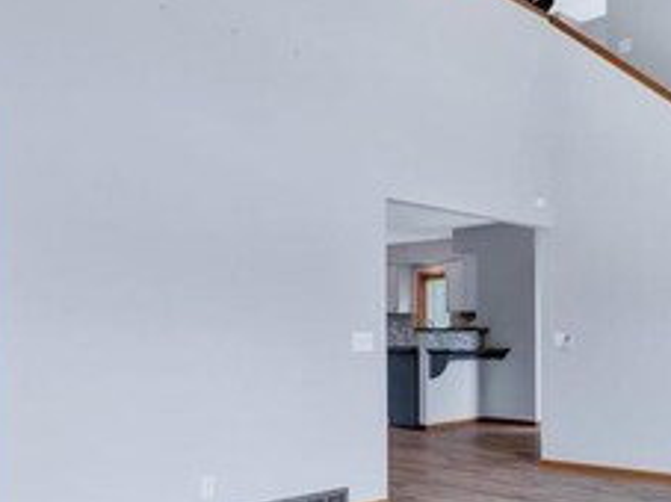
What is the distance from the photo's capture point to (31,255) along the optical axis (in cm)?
392

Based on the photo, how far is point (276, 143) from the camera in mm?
4808

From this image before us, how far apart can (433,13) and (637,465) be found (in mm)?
3703

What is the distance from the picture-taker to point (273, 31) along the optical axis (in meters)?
4.88

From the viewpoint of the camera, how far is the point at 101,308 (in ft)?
13.4

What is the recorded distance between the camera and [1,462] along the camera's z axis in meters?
3.72

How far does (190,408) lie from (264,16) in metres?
2.24

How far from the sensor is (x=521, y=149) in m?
6.26

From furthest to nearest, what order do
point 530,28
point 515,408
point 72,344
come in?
point 515,408 → point 530,28 → point 72,344

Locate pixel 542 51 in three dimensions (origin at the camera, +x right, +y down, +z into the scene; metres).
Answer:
(1.71, -1.60, 6.51)

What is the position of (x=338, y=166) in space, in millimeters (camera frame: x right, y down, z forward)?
(59, -494, 5073)

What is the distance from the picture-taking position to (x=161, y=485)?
4173 millimetres

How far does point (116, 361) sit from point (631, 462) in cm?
396

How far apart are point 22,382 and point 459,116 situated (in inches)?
134

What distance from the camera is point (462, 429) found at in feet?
30.4

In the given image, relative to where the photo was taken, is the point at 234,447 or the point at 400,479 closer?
the point at 234,447

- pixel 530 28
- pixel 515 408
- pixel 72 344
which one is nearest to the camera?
pixel 72 344

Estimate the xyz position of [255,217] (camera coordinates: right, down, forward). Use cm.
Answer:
(-41, -16, 468)

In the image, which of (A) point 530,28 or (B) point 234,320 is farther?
(A) point 530,28

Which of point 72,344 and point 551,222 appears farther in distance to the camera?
point 551,222

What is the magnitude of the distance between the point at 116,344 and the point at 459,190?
2.71 meters

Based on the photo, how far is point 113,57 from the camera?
428cm

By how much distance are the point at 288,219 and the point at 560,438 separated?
3.15 meters
